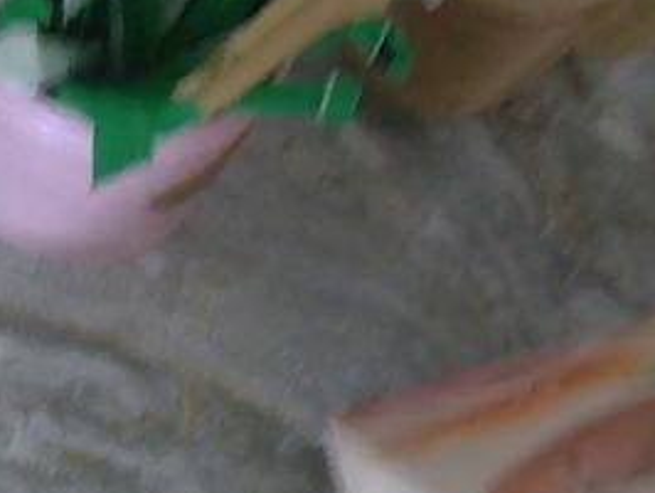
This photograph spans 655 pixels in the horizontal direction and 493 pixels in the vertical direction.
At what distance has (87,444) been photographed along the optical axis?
406mm

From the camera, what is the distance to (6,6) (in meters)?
0.233

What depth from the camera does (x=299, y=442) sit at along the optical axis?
43.2 cm

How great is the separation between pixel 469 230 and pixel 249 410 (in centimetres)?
14.1

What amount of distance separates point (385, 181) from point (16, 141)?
0.685 feet

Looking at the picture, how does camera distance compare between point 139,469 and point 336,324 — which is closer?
point 139,469

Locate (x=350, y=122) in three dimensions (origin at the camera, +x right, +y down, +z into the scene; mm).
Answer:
(13, -59, 477)

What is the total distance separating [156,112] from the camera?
259 millimetres

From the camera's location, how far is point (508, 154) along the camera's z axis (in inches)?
19.70

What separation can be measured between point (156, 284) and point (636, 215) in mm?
258

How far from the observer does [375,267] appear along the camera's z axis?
463mm

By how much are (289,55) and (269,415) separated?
0.219 m

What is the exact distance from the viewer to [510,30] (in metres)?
0.364

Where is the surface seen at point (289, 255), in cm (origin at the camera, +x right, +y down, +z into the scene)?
(-1.6, 0.4, 45.2)

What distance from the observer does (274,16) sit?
9.37 inches

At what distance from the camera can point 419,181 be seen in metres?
0.481

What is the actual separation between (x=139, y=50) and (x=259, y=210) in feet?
0.434

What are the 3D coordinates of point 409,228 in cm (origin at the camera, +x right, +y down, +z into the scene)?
(4.1, -0.9, 47.3)

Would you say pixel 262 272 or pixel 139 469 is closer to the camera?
pixel 139 469

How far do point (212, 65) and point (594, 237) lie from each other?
29.5 cm
